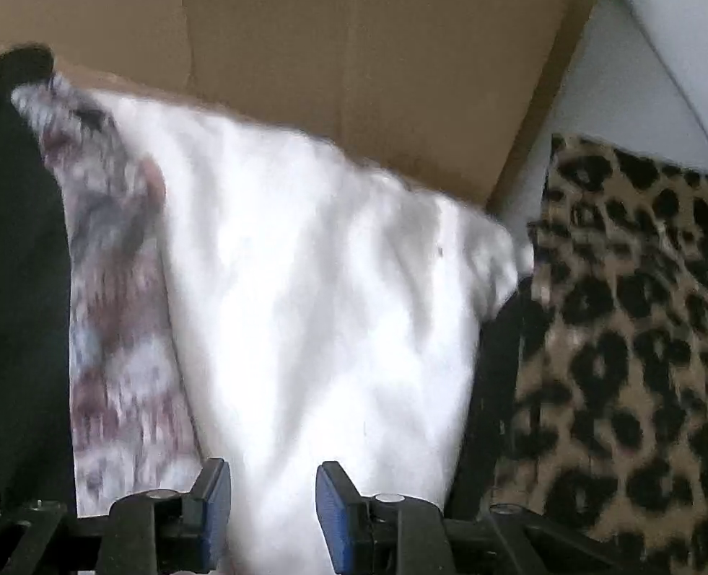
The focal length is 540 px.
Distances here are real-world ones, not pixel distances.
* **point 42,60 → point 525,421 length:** 37.5 cm
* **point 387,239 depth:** 29.2 cm
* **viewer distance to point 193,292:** 25.8 cm
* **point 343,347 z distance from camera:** 24.9 cm
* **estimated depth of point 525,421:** 17.9 cm
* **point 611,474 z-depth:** 16.0 cm
